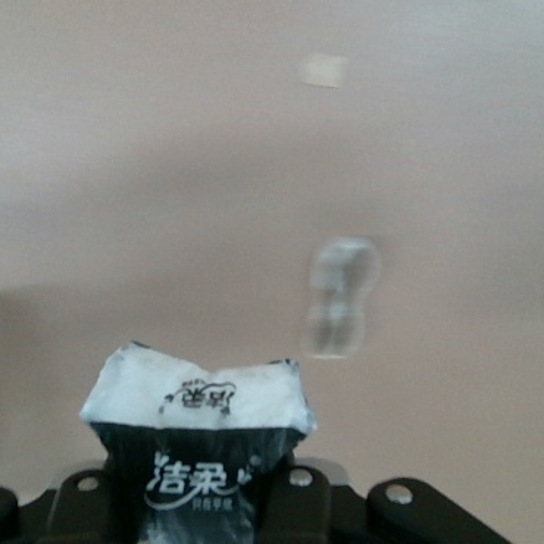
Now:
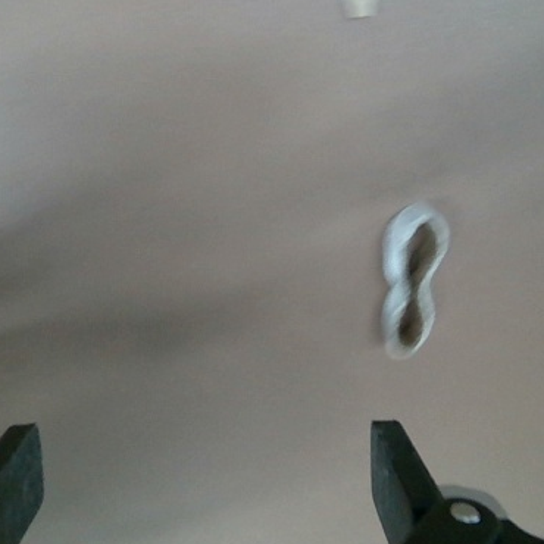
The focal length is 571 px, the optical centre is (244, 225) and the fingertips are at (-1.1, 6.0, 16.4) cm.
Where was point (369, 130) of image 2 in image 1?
[322, 171]
